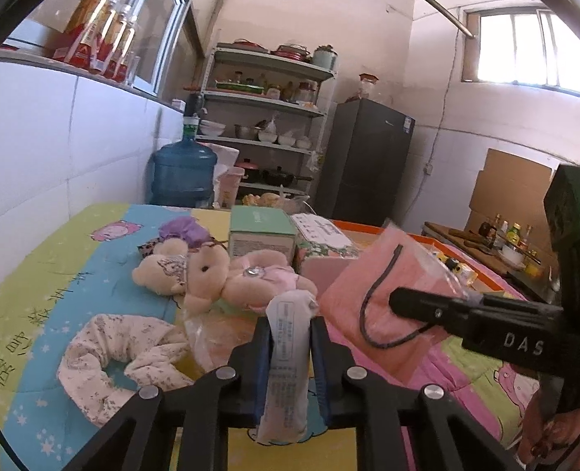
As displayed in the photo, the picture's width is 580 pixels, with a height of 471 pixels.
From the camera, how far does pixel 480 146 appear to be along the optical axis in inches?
55.10

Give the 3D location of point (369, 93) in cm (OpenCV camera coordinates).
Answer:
(71.4, -132.3, 197.9)

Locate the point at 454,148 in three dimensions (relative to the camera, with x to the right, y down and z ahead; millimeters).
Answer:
(1313, -737, 1641)

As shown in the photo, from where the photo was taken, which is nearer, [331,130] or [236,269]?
[236,269]

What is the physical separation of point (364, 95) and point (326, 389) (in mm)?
2418

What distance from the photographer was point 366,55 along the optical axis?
2.065 metres

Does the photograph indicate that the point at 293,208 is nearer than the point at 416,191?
Yes

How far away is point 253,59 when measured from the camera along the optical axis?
169.0 cm

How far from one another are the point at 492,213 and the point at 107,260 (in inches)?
74.63

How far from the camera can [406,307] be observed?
0.479 feet

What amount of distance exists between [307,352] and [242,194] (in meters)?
2.018

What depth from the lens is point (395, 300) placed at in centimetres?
15.3

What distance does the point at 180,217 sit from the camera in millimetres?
263

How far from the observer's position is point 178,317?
0.195 metres

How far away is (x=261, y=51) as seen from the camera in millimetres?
1605

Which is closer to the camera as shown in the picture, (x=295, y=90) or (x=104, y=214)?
(x=104, y=214)

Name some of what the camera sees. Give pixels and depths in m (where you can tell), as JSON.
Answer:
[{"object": "quilt", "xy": [27, 301]}, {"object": "white pack", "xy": [288, 367], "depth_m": 0.096}, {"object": "scrunchie", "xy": [118, 359], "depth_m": 0.128}]

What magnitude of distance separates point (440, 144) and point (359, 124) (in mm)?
746
